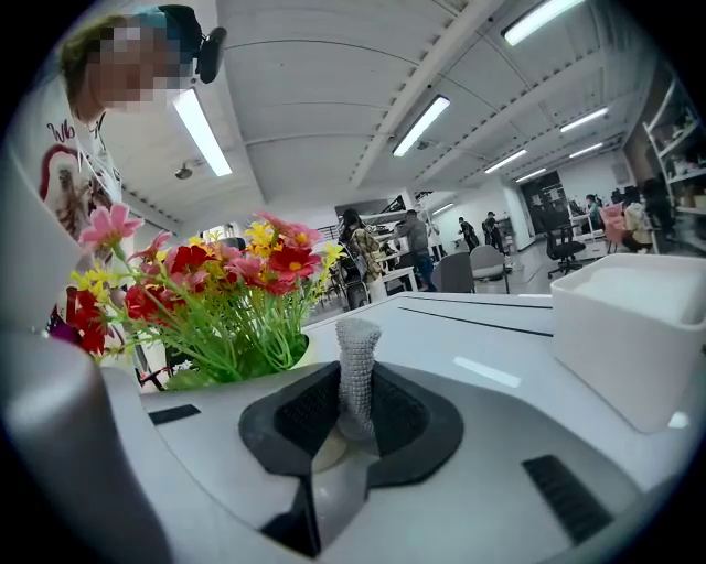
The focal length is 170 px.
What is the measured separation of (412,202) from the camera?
13.028 ft

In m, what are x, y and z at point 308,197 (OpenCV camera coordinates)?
(-1.085, -1.901, 3.497)

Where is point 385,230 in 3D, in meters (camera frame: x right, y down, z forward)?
(0.625, -1.054, 3.393)

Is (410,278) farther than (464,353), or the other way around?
(410,278)

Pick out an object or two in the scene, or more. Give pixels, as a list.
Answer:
- flowers (221, 288)
- grey waffle-weave cloth (356, 358)

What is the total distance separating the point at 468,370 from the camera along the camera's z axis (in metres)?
0.139

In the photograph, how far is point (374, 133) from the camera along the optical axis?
6.857 ft

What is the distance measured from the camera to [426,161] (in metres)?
3.214

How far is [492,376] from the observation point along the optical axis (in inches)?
4.56

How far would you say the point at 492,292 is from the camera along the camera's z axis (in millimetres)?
2238

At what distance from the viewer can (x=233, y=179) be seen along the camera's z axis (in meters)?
2.092

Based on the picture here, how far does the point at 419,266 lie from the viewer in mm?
2823

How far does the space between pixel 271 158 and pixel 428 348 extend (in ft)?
9.951

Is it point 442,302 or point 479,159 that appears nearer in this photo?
point 442,302

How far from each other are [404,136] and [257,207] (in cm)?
302.2

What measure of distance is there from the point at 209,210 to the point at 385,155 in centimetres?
365.4

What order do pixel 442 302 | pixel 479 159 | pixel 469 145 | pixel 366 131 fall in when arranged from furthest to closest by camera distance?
1. pixel 479 159
2. pixel 469 145
3. pixel 366 131
4. pixel 442 302

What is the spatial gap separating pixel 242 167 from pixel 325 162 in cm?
142.1
